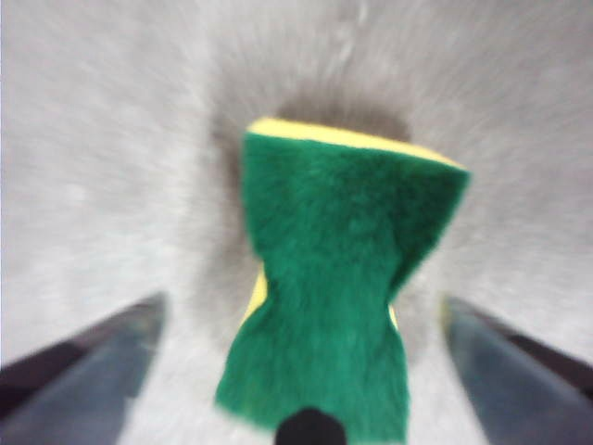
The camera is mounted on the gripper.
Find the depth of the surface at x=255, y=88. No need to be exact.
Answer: About 146 mm
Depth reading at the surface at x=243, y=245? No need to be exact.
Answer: About 160 mm
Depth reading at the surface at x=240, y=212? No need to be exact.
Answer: About 157 mm
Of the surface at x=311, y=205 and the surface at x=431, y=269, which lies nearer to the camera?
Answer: The surface at x=311, y=205
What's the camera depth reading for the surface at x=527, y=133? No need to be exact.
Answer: About 154 mm
